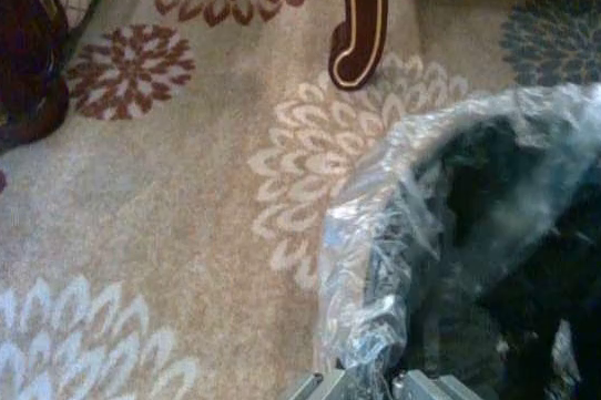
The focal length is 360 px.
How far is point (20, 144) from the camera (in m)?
0.573
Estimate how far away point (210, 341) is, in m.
0.440
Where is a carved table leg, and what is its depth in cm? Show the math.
Location: (359, 32)
Opposite edges: (336, 29), (385, 37)
Size in the image = √((385 − 336)² + (37 − 29)²) = 50 px
Real size ≈ 8.3 cm
Distance = focal length × real size / size in the image = 360 × 8.3 / 50 = 59.8 cm
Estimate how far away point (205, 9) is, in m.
0.751
